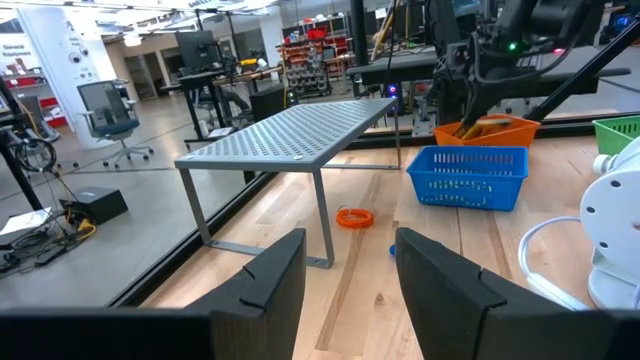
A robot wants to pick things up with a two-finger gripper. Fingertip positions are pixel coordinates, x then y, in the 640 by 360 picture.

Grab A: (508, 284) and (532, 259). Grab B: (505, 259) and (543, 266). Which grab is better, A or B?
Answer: B

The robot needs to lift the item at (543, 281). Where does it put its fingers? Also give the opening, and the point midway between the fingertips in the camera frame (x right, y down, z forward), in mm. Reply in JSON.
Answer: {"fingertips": [[497, 287], [603, 339]], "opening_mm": 77, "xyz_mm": [180, 104, 261]}

